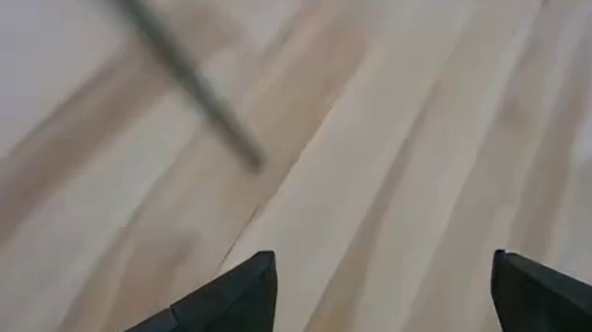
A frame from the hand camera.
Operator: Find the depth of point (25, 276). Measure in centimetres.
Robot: ~16.3 centimetres.
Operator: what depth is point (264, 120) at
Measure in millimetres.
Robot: ~213 millimetres.
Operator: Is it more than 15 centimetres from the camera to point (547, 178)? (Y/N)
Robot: Y.
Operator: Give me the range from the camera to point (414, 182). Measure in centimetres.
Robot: ~24.1 centimetres.
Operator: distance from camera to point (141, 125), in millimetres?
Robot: ~191 millimetres.
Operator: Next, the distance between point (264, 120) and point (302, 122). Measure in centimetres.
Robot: ~2.0 centimetres.
